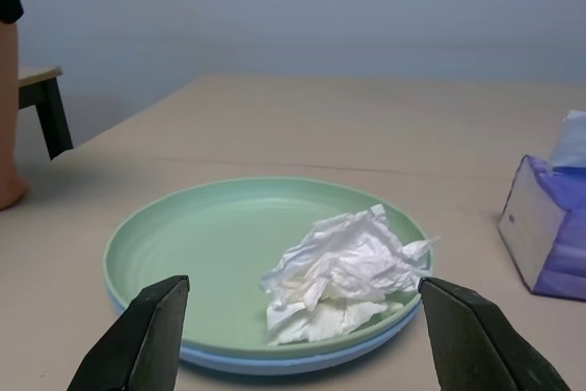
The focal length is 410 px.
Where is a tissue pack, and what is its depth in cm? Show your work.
Position in the image: (549, 225)
Endpoints: (548, 163), (548, 294)
Size in pixels = 294 − 163 = 131 px
Physical size ≈ 8.0 cm
Distance = focal length × physical size / size in pixels = 410 × 8.0 / 131 = 25.0 cm
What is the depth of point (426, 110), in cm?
65.9
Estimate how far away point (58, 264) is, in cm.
28.3
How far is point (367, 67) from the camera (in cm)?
126.7
